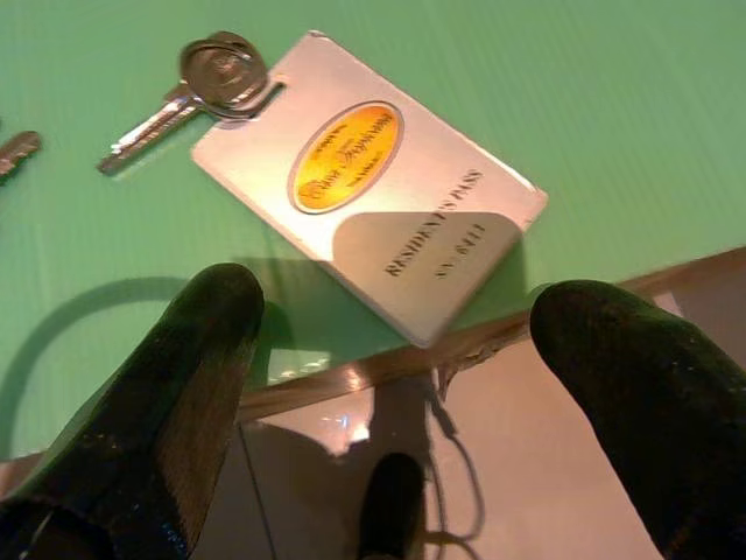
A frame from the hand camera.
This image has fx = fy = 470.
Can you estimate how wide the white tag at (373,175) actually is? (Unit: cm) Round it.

5 cm.

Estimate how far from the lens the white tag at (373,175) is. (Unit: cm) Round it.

13 cm.

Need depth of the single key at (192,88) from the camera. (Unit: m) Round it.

0.13 m.

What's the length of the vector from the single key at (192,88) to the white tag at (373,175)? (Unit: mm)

58 mm.

